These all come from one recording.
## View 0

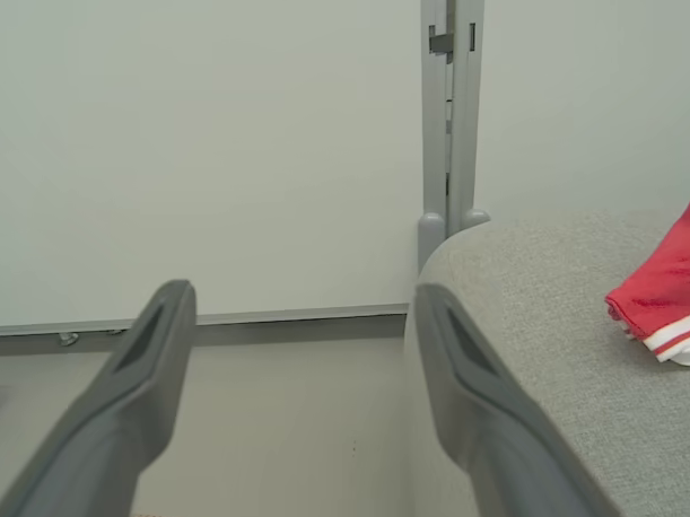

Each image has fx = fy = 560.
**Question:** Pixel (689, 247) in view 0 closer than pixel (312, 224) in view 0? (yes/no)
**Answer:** Yes.

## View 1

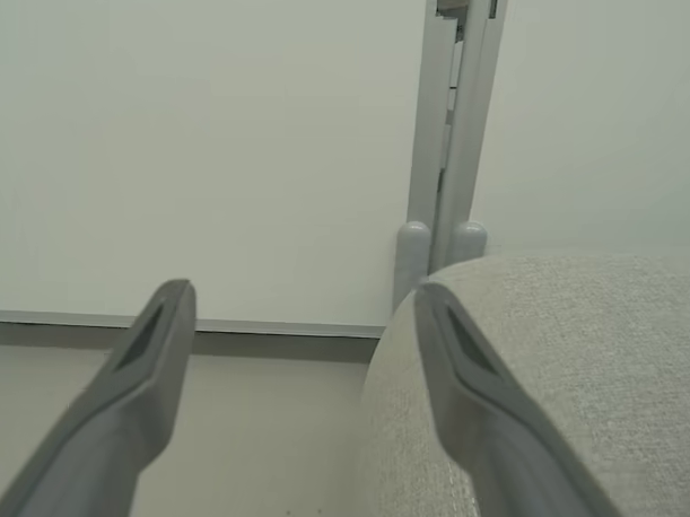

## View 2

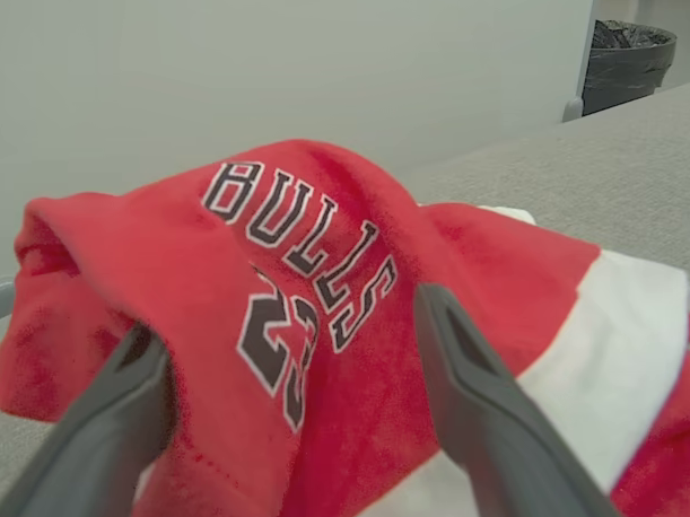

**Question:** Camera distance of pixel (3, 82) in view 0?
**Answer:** Approx. 74.1 cm.

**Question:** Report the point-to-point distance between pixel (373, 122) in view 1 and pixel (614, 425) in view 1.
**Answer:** Approx. 43.9 cm.

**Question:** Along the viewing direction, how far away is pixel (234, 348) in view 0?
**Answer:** Approx. 96.9 cm.

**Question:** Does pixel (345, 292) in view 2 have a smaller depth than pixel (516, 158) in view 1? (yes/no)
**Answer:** Yes.

